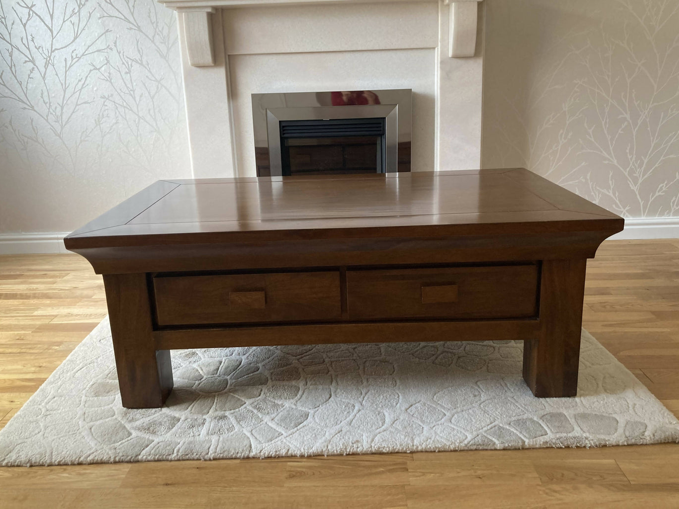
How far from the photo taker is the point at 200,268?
1.33 m

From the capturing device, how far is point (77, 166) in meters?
3.01

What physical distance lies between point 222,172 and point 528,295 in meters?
1.81

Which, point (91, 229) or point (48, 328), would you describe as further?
point (48, 328)

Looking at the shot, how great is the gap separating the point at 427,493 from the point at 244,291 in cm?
61

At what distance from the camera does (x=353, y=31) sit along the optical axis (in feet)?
8.68

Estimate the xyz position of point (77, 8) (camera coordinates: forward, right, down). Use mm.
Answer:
(2788, -1273, -1195)

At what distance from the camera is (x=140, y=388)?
1.43 meters

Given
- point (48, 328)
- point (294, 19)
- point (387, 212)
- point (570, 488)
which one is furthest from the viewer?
point (294, 19)

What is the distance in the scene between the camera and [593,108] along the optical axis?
2841mm

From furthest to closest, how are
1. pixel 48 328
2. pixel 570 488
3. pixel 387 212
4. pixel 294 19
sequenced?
1. pixel 294 19
2. pixel 48 328
3. pixel 387 212
4. pixel 570 488

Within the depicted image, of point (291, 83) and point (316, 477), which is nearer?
point (316, 477)

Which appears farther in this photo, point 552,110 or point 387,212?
point 552,110

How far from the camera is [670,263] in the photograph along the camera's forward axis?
2.54m

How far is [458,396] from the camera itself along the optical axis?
1.45 meters

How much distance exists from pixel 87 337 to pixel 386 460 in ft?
3.82

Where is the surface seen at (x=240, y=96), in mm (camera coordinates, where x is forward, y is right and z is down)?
(2745, -475, -755)

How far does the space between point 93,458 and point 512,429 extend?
3.06 feet

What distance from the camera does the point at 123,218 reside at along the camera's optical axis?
142cm

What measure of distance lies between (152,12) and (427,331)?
7.33 ft

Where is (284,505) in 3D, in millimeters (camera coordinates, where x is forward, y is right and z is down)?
(1100, -105, 481)

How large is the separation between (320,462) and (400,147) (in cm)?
185

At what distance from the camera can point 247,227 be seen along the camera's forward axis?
4.21 feet
